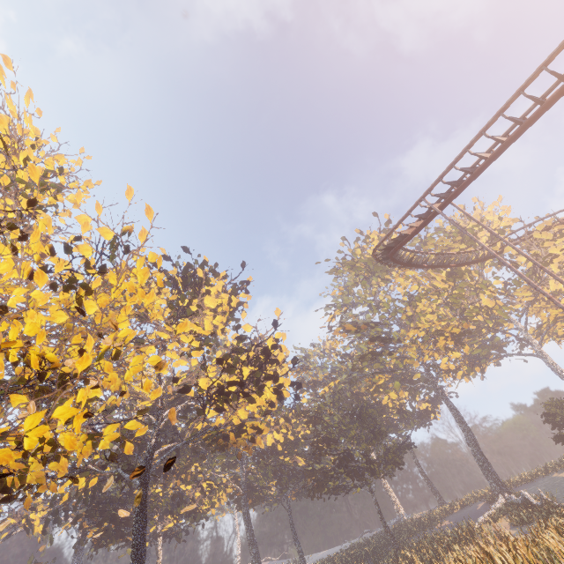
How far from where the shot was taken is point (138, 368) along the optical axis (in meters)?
9.11

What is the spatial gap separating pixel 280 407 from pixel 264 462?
9179 mm

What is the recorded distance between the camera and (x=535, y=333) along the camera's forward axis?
3816 centimetres

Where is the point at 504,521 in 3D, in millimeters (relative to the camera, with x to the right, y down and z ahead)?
(21527, 23146, 27281)

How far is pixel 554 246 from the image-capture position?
3070 centimetres

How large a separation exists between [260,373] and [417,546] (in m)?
23.9

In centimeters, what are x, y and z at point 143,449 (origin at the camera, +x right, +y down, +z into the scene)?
(-1468, 1776, 2983)

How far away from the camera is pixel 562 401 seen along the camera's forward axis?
30016mm

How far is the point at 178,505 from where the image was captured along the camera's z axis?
33125 millimetres

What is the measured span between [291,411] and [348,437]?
12936mm

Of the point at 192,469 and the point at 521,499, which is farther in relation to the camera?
the point at 192,469

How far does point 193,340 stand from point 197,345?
2.02 ft

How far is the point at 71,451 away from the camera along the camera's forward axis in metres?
9.71

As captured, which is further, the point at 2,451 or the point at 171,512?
the point at 171,512

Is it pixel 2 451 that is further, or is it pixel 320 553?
pixel 320 553

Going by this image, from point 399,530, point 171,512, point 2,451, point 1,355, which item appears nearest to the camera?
point 2,451

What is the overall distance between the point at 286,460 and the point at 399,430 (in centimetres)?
1992

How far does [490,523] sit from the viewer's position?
92.6ft

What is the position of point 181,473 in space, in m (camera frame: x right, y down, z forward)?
(-13.28, 25.23, 37.12)

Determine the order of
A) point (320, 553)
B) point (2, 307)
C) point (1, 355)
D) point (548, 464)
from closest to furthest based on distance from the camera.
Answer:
point (2, 307)
point (1, 355)
point (548, 464)
point (320, 553)

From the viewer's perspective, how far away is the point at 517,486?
36562 mm

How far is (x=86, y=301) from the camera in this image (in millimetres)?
9234

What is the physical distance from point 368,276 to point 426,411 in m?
25.8
